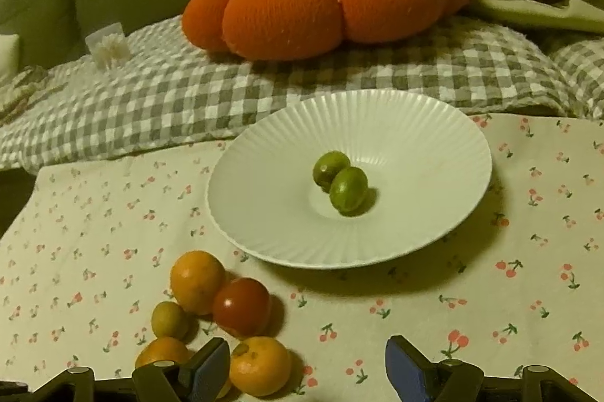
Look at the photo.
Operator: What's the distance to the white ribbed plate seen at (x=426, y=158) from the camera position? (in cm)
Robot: About 29.5 centimeters
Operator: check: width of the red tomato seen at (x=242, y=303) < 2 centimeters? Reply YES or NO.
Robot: NO
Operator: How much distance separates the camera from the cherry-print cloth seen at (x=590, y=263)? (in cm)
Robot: About 21.5 centimeters
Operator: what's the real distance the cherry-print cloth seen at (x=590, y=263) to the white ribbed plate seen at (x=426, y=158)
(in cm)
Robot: About 14.9 centimeters
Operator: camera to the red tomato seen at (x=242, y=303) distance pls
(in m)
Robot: About 0.229 meters
